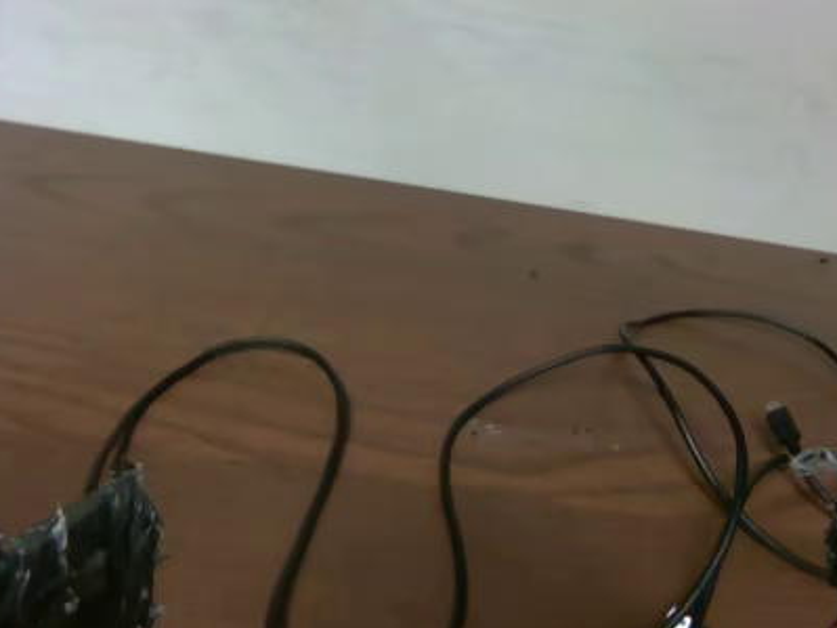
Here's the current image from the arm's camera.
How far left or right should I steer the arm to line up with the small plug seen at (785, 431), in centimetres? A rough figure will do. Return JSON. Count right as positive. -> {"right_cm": 16}
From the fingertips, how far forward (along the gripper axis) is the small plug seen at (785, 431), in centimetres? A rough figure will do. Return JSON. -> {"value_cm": 23}
